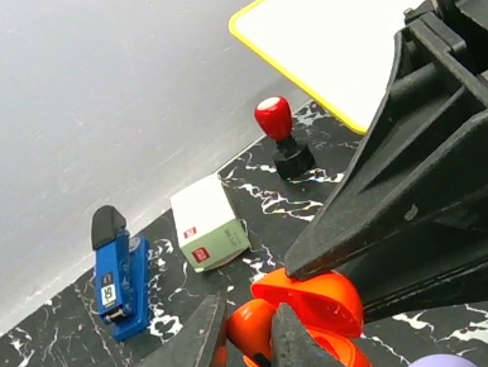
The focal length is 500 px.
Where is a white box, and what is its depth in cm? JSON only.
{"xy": [211, 237], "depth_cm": 43.0}
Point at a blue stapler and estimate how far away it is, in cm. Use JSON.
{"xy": [122, 255], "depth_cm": 47.3}
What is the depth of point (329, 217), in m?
0.171
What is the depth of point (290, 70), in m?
0.490
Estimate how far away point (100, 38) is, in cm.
52.4
